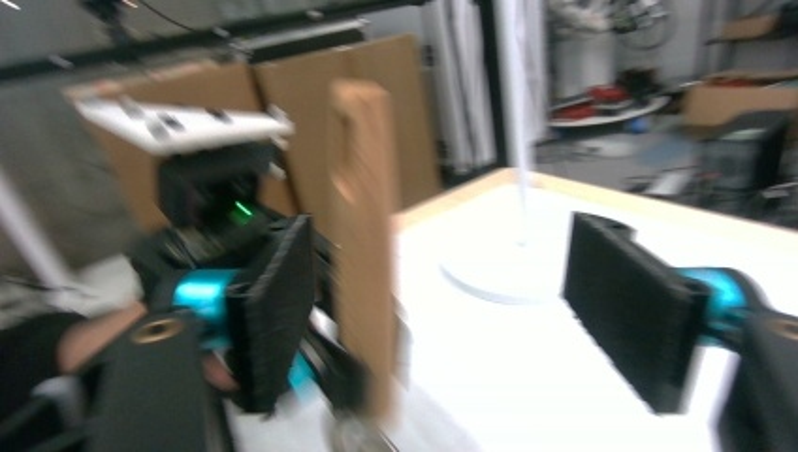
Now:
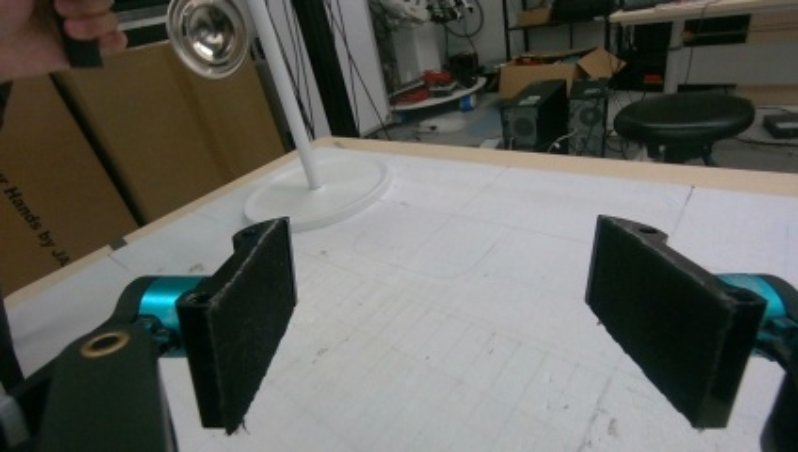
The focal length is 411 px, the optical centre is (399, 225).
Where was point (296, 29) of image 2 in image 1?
[475, 40]
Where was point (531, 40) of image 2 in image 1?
[738, 56]
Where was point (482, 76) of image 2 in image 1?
[664, 95]
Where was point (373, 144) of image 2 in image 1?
[573, 186]
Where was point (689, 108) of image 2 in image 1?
out of view
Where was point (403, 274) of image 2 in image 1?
[696, 428]
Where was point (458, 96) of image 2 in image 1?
[630, 117]
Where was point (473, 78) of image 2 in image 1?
[651, 97]
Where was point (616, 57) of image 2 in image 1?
out of view
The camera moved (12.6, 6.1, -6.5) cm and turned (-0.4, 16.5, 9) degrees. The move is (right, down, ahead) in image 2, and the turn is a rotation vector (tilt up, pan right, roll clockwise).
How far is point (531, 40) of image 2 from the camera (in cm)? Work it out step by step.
In image 1: (738, 56)
Lens distortion: small
With the camera's turn undone = (738, 56) rotated by (0.4, -16.5, -9) degrees = (550, 44)
Parallax in x = 550 - 531 = 19 px
Pixels from centre = 550 - 399 = 151 px
Depth = (focal length * move right - pixels from centre * move ahead) / parallax = (411 * 12.6 - 151 * (-6.5)) / 19 = (5178.6 - (-981.5)) / 19 = 6160.1 / 19 = 324.2 cm
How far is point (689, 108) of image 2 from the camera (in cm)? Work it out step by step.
In image 1: out of view, so can't triangulate
Depth ~ 109.0 cm
